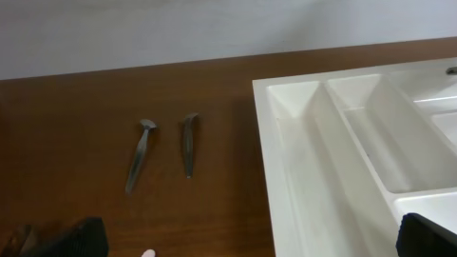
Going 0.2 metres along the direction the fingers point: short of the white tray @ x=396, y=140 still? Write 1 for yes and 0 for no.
1
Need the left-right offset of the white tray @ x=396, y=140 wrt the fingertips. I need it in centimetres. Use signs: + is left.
-17
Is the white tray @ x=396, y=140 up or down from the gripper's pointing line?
down
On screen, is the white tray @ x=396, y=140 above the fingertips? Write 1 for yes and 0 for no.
1
